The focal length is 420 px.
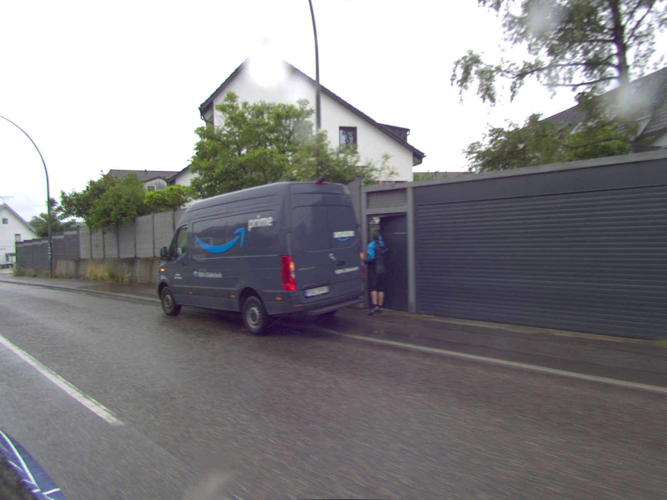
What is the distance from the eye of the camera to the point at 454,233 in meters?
8.07

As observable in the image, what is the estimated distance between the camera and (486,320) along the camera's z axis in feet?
25.2

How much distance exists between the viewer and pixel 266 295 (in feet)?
23.6

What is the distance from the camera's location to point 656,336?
5.90 m

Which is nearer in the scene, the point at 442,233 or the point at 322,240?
the point at 322,240

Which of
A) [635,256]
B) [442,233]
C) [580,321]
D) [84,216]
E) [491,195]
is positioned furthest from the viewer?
[84,216]

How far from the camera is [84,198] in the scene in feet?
69.1

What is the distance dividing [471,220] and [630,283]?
2698 millimetres

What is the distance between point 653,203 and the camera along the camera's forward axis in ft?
19.2

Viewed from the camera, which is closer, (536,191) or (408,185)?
(536,191)

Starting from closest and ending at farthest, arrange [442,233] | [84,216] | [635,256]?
[635,256]
[442,233]
[84,216]

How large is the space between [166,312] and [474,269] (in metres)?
7.16

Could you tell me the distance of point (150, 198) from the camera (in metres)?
17.8

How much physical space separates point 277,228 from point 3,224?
79.4m

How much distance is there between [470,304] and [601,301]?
85.9 inches

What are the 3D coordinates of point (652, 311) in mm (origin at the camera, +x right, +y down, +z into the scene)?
(4688, 872, 5952)

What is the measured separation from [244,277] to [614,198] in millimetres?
6206

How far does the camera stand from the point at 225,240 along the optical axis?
26.2 feet

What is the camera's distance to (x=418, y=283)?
8.55 meters

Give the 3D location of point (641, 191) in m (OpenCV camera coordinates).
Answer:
(4.52, -0.83, 5.95)

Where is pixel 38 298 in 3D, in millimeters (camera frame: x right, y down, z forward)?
(-11048, 1774, 16026)

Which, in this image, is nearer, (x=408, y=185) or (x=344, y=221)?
(x=344, y=221)

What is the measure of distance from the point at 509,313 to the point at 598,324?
1.38 metres
